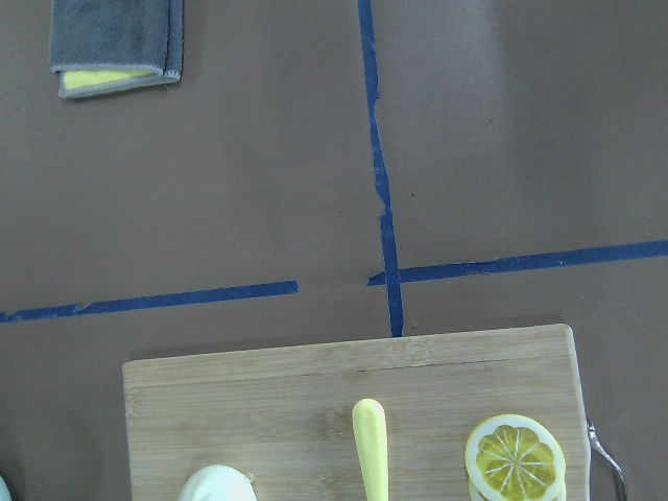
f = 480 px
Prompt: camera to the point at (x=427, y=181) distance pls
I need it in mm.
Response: Approx. 349 mm.

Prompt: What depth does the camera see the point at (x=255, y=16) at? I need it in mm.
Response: Approx. 388 mm.

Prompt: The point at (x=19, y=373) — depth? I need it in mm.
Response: Approx. 426 mm.

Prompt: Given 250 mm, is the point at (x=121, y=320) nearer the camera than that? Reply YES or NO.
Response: NO.

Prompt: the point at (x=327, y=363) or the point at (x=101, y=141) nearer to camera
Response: The point at (x=327, y=363).

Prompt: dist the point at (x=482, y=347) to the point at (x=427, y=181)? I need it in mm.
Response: Approx. 122 mm.

